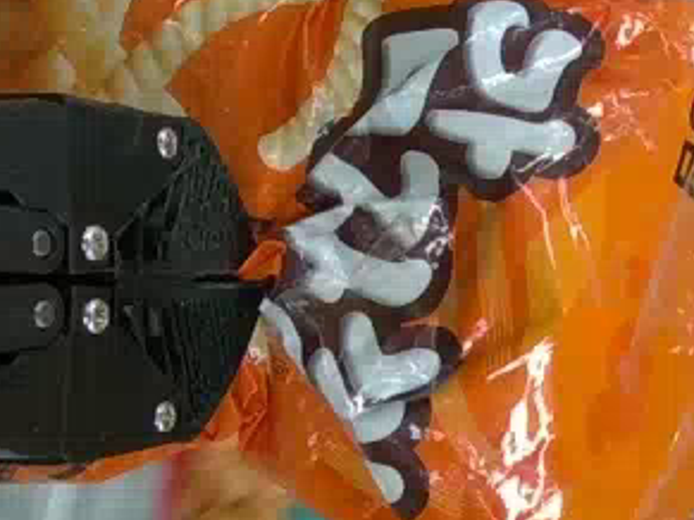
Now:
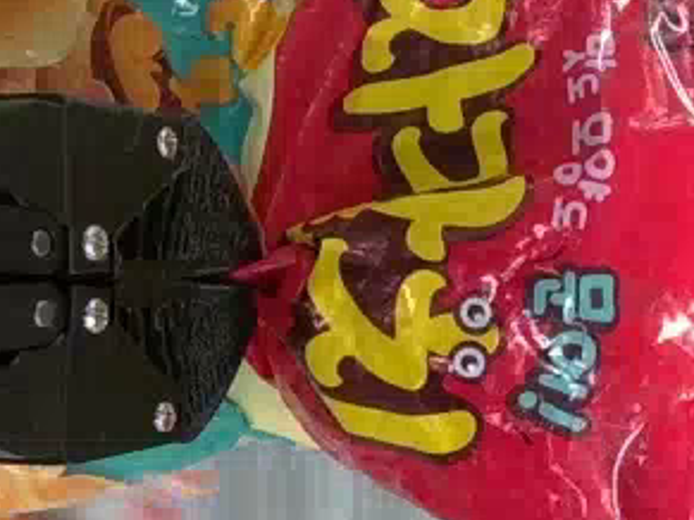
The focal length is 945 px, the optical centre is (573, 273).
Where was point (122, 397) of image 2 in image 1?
on the gripper
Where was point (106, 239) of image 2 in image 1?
on the gripper
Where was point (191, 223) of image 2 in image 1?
on the gripper
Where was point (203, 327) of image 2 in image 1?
on the gripper
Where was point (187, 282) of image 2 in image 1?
on the gripper
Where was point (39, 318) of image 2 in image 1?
on the gripper
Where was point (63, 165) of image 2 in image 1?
on the gripper
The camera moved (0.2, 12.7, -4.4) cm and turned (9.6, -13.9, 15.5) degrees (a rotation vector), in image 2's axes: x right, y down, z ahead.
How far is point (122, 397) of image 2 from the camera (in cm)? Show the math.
In image 1: it moves with the camera, so can't triangulate
Depth by eye ≈ 13.3 cm
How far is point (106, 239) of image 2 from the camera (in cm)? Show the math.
In image 1: it moves with the camera, so can't triangulate
Depth by eye ≈ 12.8 cm
